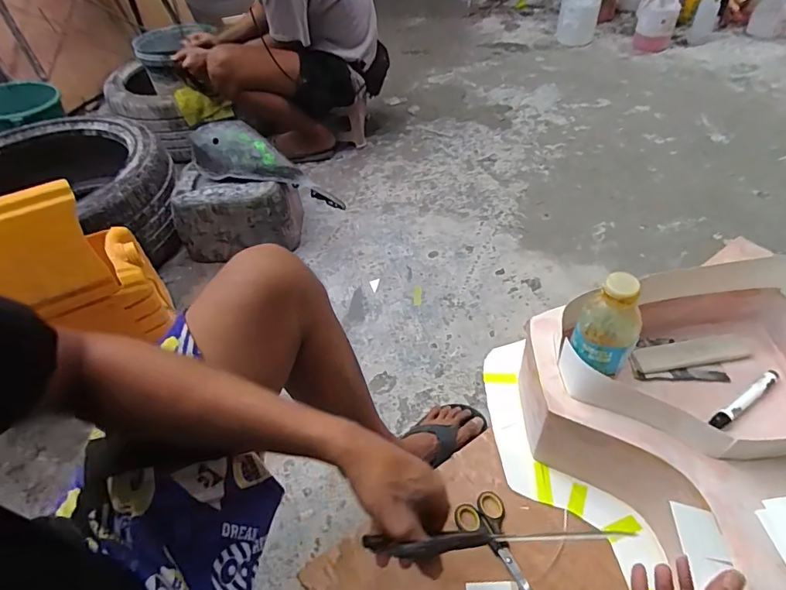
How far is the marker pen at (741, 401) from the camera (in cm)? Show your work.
Edges: (713, 426), (778, 373)
Actual size across the view ≈ 10.6 cm
Size in pixels = √((778 - 713)² + (426 - 373)²) = 84 px
Focal length ≈ 460 px
Depth = focal length · actual size / size in pixels = 460 · 10.6 / 84 = 58.0 cm
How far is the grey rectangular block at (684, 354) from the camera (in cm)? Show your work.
Edges: (632, 362), (748, 343)
Actual size across the view ≈ 16.1 cm
Size in pixels = √((748 - 632)² + (362 - 343)²) = 118 px
Depth = focal length · actual size / size in pixels = 460 · 16.1 / 118 = 62.8 cm
